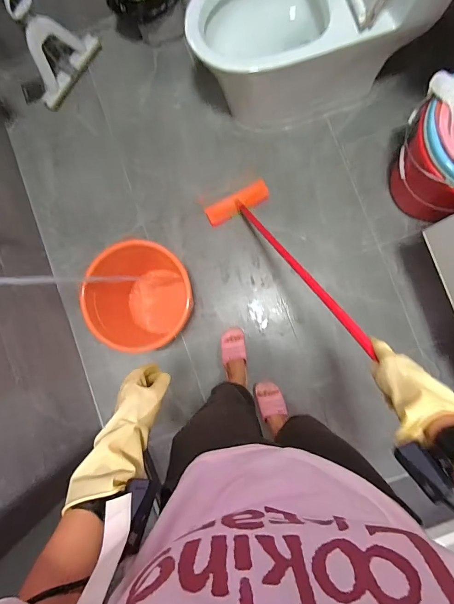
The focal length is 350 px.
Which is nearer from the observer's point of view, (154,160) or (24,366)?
(24,366)

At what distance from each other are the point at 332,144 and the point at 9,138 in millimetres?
1303

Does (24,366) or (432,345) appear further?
(432,345)

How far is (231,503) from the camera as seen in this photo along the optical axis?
0.358 meters

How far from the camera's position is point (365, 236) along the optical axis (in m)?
1.295

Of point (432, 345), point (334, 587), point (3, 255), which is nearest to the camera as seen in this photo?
point (334, 587)

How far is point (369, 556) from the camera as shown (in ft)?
0.725

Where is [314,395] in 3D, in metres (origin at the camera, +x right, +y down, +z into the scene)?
(0.325, 0.347, 1.290)

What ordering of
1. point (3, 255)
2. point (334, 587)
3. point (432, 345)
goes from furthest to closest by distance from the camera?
point (432, 345), point (3, 255), point (334, 587)

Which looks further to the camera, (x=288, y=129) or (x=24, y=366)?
(x=288, y=129)

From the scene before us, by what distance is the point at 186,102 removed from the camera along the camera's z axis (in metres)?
1.377

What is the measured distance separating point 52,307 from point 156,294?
367mm

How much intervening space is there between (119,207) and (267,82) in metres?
0.734

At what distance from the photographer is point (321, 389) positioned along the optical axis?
1290 mm

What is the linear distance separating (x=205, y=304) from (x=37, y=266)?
64.4 cm

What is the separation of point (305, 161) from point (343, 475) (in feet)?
3.843

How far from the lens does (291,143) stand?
4.286 ft

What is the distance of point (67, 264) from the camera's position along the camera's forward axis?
1.345 meters

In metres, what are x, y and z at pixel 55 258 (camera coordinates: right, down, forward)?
(-0.661, -0.169, 1.332)

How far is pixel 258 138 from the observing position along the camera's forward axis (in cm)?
129.0

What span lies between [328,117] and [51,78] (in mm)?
1065

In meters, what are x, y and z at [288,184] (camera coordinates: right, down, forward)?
(0.231, -0.441, 1.296)

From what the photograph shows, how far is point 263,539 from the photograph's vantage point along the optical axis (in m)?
0.237
